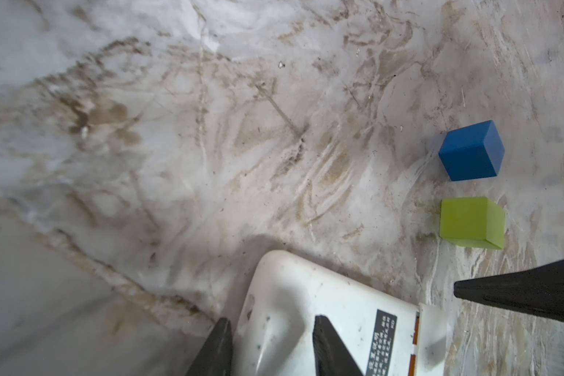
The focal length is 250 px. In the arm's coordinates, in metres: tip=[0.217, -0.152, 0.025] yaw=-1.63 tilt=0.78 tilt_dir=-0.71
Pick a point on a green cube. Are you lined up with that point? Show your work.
Green cube: pixel (473, 218)
Going straight down, the gripper lands at: (268, 334)
Gap right in the picture ≈ 0.165 m
Gap up in the picture ≈ 0.043 m
Picture right, in the arm's axes = (cos(yaw), sin(yaw)) = (cos(-1.63), sin(-1.63)) = (-0.059, -0.998)
Picture up, in the arm's axes = (-sin(yaw), cos(yaw)) = (0.998, -0.059)
Move = gap right · picture right + gap up · picture up = 0.165 · (-0.059, -0.998) + 0.043 · (0.998, -0.059) = (0.033, -0.167) m
Goal = tip + move = (0.217, -0.152) + (0.033, -0.167) = (0.250, -0.319) m
Length of the move = √(0.033² + (-0.167)²) = 0.170 m
Lined up (within 0.02 m)? 0.170 ≥ 0.02, so no
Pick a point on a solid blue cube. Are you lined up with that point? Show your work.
Solid blue cube: pixel (470, 153)
Going straight down, the gripper lands at: (268, 334)
Gap right in the picture ≈ 0.171 m
Gap up in the picture ≈ 0.088 m
Picture right, in the arm's axes = (cos(yaw), sin(yaw)) = (cos(-1.63), sin(-1.63)) = (-0.059, -0.998)
Picture up, in the arm's axes = (-sin(yaw), cos(yaw)) = (0.998, -0.059)
Move = gap right · picture right + gap up · picture up = 0.171 · (-0.059, -0.998) + 0.088 · (0.998, -0.059) = (0.078, -0.176) m
Goal = tip + move = (0.217, -0.152) + (0.078, -0.176) = (0.295, -0.328) m
Length of the move = √(0.078² + (-0.176)²) = 0.193 m
Lined up (within 0.02 m)? 0.193 ≥ 0.02, so no
